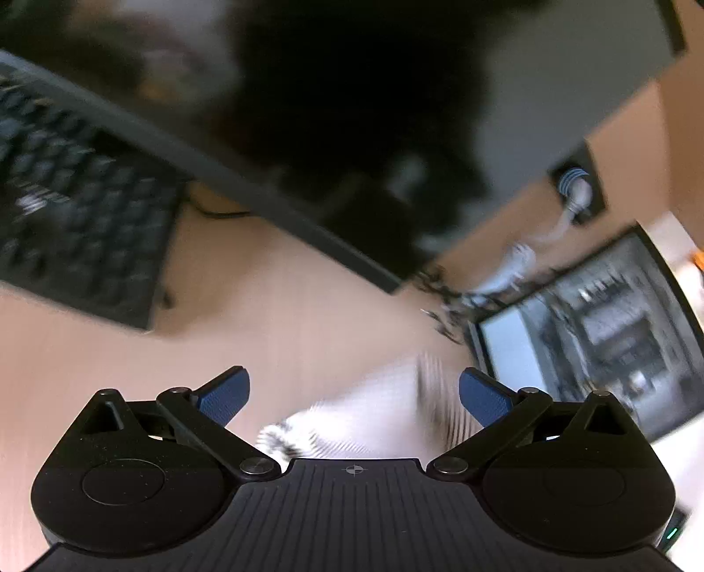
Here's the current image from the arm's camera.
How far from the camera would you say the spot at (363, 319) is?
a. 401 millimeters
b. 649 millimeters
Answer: a.
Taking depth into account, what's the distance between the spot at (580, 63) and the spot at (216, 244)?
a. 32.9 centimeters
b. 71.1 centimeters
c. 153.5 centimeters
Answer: a.
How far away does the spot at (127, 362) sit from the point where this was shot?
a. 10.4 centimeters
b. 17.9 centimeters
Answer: b.
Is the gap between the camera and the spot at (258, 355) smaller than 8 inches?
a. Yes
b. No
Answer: b.
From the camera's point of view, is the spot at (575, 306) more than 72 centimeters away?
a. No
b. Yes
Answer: a.
